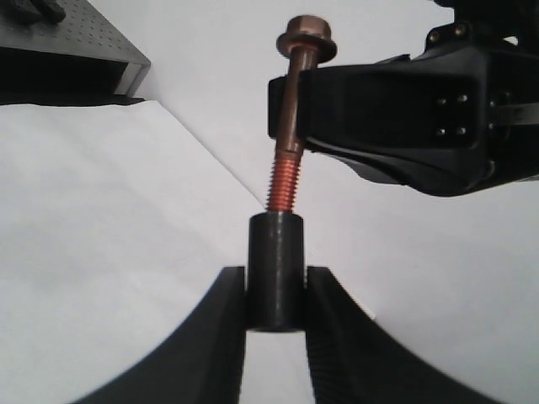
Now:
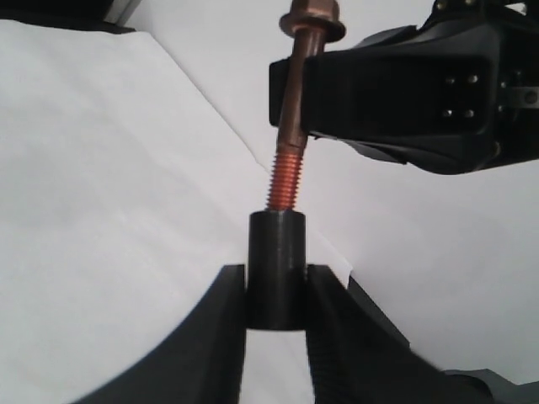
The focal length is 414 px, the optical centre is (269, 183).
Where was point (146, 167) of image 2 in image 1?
[157, 230]
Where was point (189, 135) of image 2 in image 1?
[198, 193]
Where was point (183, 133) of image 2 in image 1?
[193, 192]
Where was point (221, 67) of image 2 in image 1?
[226, 126]
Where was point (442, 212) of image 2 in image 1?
[459, 250]
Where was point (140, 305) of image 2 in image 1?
hidden
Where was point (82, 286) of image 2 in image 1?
[98, 357]
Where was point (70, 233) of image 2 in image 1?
[84, 303]
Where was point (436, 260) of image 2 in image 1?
[460, 300]
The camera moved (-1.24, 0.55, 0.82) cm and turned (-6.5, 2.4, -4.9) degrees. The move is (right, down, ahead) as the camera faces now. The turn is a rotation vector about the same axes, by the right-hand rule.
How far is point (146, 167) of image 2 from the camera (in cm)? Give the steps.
Match in image 1: (157, 230)
Lens distortion: small
With the camera's turn undone = (157, 230) rotated by (6.5, -2.4, 4.9) degrees = (137, 173)
Shift in x = 137 - 146 = -9 px, too small to triangulate
Depth by eye ≈ 51.2 cm
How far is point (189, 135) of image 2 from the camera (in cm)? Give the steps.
Match in image 1: (198, 193)
Lens distortion: small
With the camera's turn undone = (198, 193) rotated by (6.5, -2.4, 4.9) degrees = (181, 139)
Shift in x = 181 - 189 = -8 px, too small to triangulate
Depth by eye ≈ 63.5 cm
